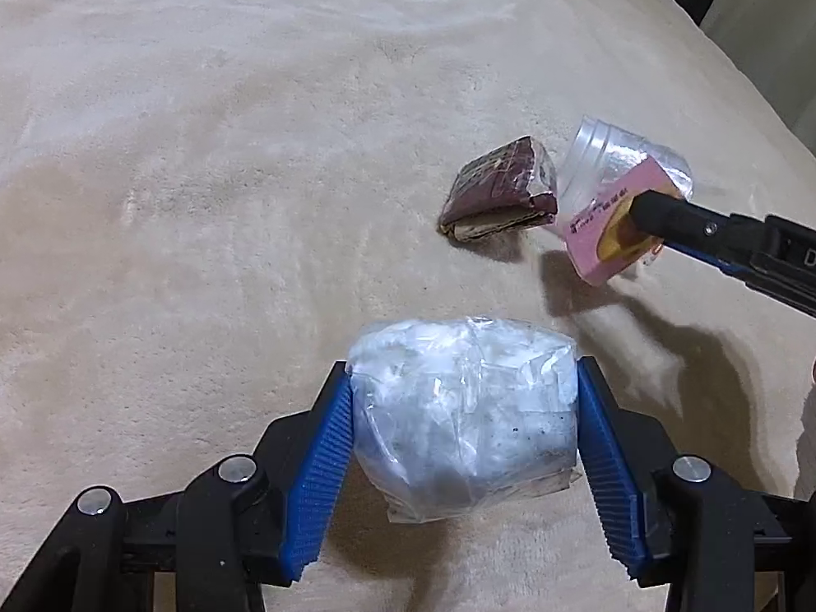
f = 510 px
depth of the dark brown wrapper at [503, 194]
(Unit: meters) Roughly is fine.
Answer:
0.23 meters.
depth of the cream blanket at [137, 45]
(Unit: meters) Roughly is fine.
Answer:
0.22 meters.
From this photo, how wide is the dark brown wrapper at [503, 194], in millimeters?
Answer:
57 millimeters.
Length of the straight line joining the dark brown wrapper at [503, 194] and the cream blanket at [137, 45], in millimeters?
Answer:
218 millimeters.
